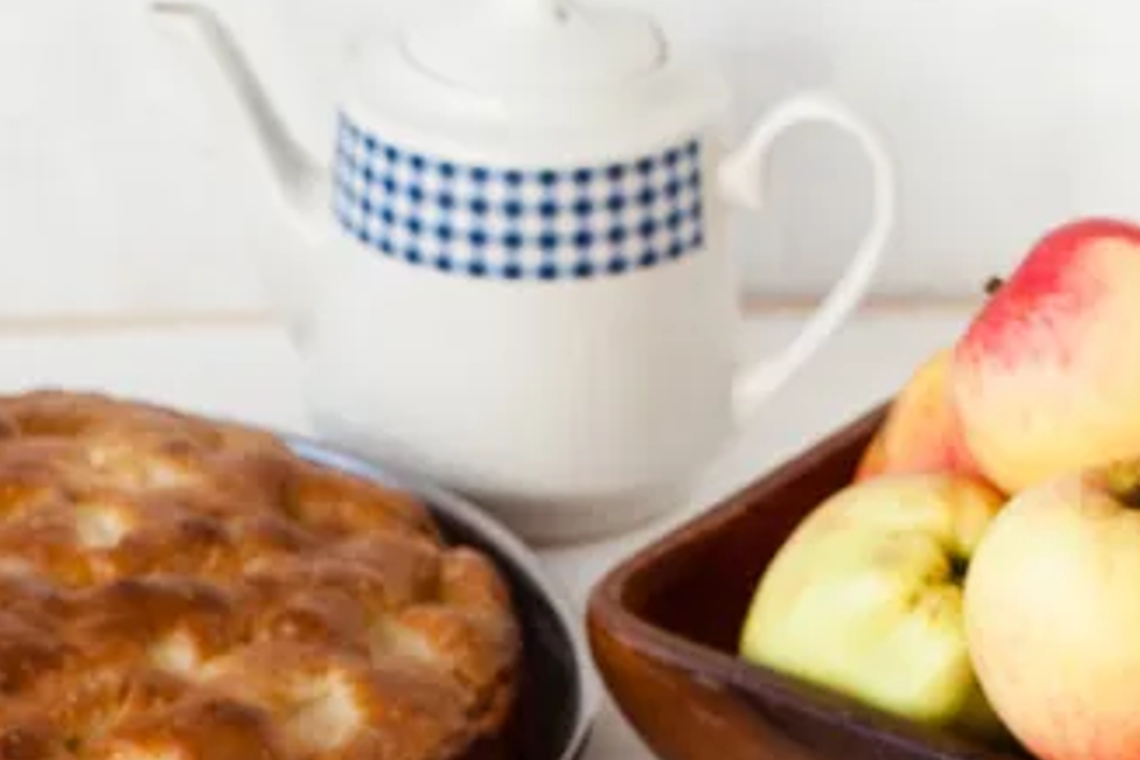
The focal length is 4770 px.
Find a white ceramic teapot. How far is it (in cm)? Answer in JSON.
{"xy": [531, 249], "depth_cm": 124.8}
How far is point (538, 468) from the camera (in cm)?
127.9
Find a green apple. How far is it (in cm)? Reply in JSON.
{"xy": [880, 597], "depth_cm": 111.4}
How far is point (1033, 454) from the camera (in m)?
1.144
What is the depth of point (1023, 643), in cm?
107.5
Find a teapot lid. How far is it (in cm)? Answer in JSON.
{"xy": [535, 26], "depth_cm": 125.8}
